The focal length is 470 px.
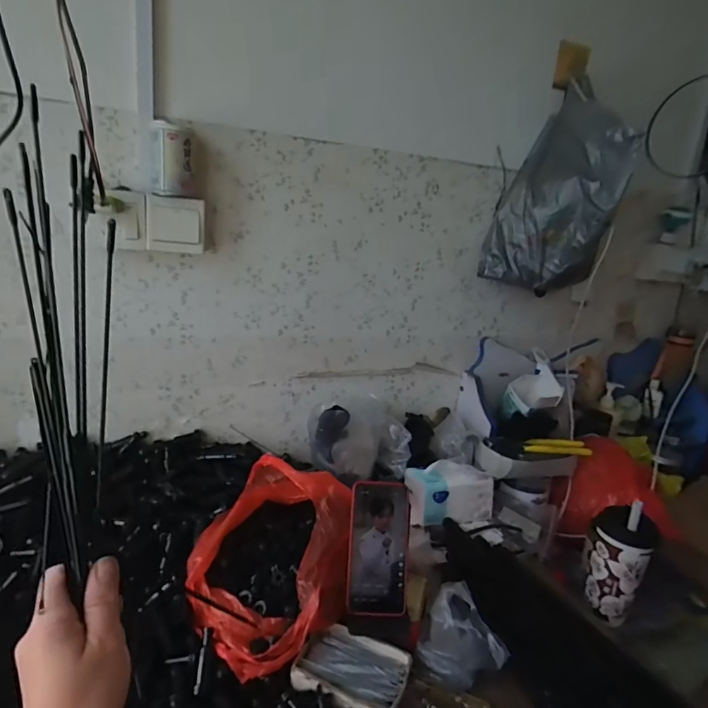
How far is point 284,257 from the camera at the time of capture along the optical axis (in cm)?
85.1

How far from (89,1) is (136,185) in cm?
23.7

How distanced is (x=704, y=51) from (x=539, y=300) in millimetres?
559

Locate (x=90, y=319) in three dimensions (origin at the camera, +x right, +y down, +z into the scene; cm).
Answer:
(-43.9, -5.7, 77.9)

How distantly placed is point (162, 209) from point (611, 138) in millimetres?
716

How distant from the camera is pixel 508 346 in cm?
108.0

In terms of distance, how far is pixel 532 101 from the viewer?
980mm

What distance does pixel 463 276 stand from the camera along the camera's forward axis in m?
0.98

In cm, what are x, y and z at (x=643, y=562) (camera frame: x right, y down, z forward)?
(44.5, 32.0, 71.9)

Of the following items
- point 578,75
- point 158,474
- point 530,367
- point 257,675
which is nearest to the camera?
point 257,675

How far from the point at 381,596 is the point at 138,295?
0.60m

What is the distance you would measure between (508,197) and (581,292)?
0.29 meters

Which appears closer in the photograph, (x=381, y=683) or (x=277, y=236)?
(x=381, y=683)

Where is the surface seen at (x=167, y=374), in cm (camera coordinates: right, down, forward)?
(-33.5, 3.7, 84.0)

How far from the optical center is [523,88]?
1.01 meters

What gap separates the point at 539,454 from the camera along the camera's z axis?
0.92m

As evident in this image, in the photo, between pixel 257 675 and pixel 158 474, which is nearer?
pixel 257 675

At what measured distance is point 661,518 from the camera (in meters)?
0.89

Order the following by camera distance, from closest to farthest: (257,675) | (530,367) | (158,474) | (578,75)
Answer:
(257,675) < (158,474) < (578,75) < (530,367)

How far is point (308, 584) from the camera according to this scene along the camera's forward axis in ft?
1.92

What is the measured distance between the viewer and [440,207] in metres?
0.92

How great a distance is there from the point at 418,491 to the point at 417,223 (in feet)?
1.68

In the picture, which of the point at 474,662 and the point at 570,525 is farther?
the point at 570,525
